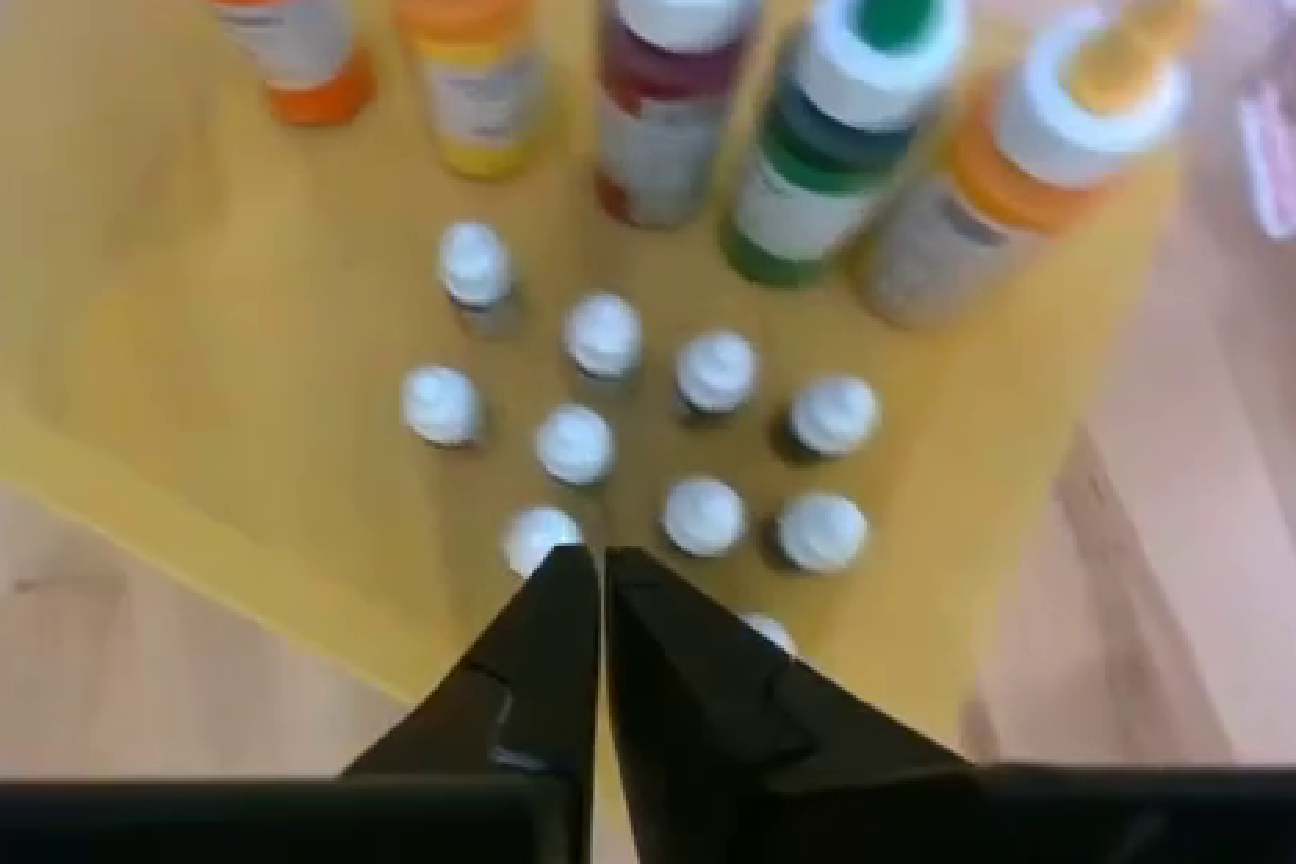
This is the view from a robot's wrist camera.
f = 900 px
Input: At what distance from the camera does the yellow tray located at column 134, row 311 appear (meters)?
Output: Approximately 0.263 meters.
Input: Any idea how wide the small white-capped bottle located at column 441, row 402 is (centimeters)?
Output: About 1.8 centimeters across.
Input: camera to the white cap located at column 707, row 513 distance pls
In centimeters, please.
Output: Maybe 20.0 centimeters.
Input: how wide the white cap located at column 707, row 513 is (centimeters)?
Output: Maybe 1.9 centimeters.
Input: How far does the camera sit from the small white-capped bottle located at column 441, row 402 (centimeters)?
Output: Roughly 21.1 centimeters from the viewpoint.
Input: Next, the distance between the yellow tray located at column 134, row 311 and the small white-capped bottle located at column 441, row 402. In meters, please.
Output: About 0.112 meters.
